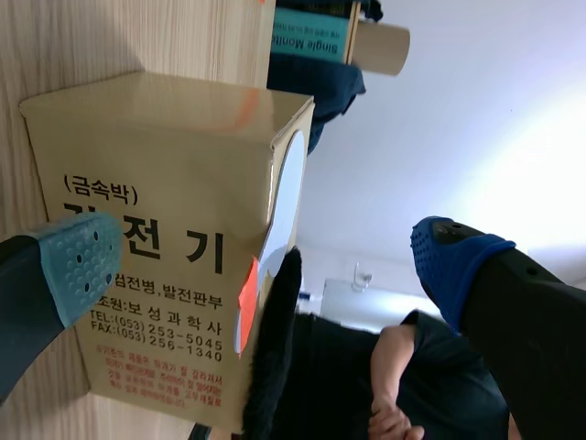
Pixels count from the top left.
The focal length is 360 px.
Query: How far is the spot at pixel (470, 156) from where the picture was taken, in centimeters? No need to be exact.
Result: Roughly 140 cm.
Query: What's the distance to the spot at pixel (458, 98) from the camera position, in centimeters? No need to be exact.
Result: Roughly 118 cm.
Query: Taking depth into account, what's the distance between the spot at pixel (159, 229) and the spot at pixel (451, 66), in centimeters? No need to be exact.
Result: Roughly 116 cm.
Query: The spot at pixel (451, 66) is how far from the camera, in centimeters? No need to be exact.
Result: Roughly 108 cm.
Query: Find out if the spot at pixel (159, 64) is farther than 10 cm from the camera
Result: Yes.
